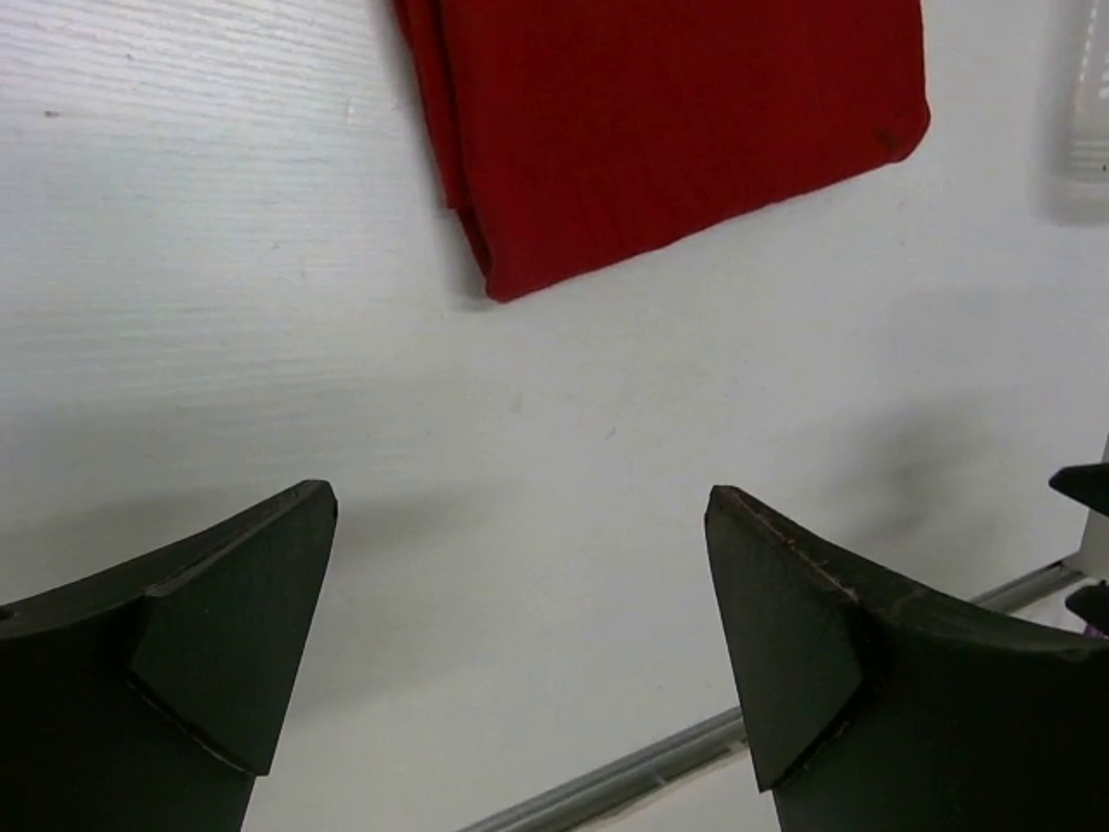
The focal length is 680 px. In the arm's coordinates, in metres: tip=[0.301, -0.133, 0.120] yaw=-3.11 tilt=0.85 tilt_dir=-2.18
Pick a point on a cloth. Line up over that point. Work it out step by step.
Cloth: at (602, 129)
Spot straight below the gripper: (353, 408)
Error right in the picture ≈ 0.086 m
Error up in the picture ≈ 0.094 m
Picture right, in the arm's axes = (cos(yaw), sin(yaw)) = (cos(-3.11), sin(-3.11)) = (-1.000, -0.032)
Picture up, in the arm's axes = (-sin(yaw), cos(yaw)) = (0.032, -1.000)
Move = error right × picture right + error up × picture up = 0.086 × (-1.000, -0.032) + 0.094 × (0.032, -1.000) = (-0.083, -0.097) m
New position = tip + move = (0.301, -0.133) + (-0.083, -0.097) = (0.218, -0.230) m
Distance to move = √((-0.083)² + (-0.097)²) = 0.128 m
Lined up to begin with (within 0.02 m)? 0.128 ≥ 0.02, so no
